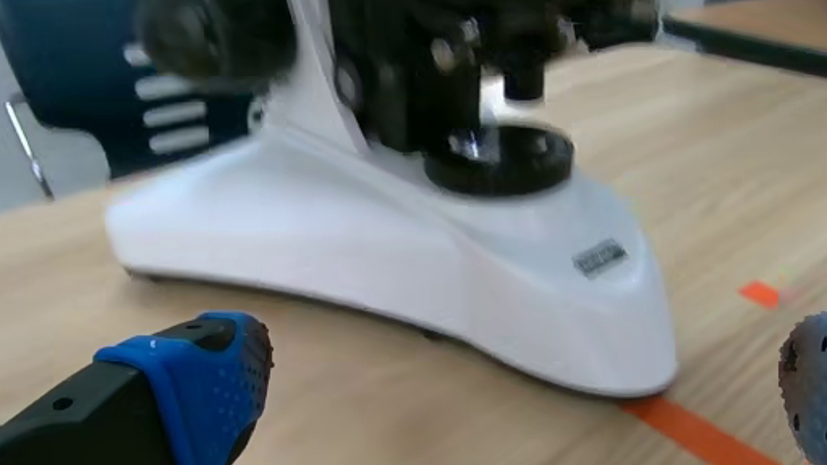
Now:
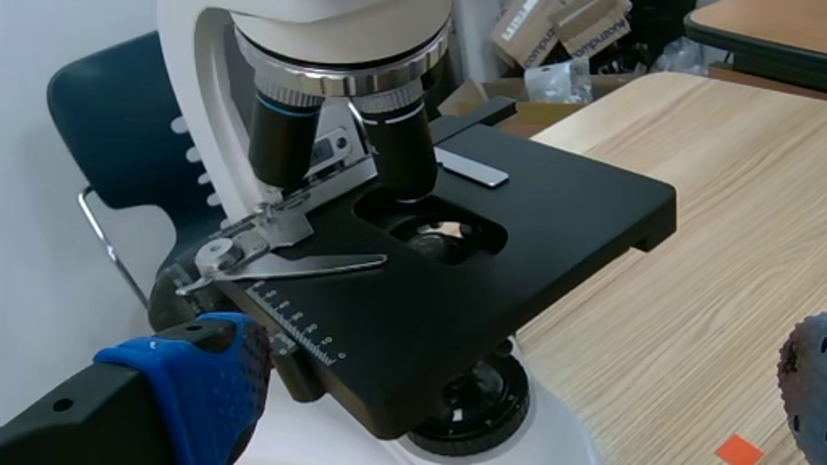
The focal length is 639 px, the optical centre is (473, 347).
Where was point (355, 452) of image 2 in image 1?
[365, 212]
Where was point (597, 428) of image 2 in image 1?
hidden
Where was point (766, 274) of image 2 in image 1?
[766, 177]
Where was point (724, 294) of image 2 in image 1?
[727, 186]
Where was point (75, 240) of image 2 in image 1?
out of view
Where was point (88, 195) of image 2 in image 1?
[17, 105]
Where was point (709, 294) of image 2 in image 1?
[713, 185]
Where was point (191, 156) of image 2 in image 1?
[143, 90]
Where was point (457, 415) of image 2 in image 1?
[500, 153]
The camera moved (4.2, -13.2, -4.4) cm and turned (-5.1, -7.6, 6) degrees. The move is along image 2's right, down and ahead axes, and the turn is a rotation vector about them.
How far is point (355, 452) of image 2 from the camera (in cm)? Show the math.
Match in image 1: (365, 212)
Lens distortion: small
With the camera's turn undone = (365, 212) rotated by (5.1, 7.6, -6) degrees = (433, 162)
Parallax in y = 162 - 452 = -290 px
Pixels from centre = 162 - 347 = -185 px
Depth = (focal length * move down - pixels from centre * move ahead) / parallax = (639 * (-13.2) - (-185) * (-4.4)) / (-290) = (-8434.8 - 814) / (-290) = -9248.8 / (-290) = 31.9 cm
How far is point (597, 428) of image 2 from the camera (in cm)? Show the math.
Match in image 1: hidden, so can't triangulate
Depth by eye ~ 37.7 cm
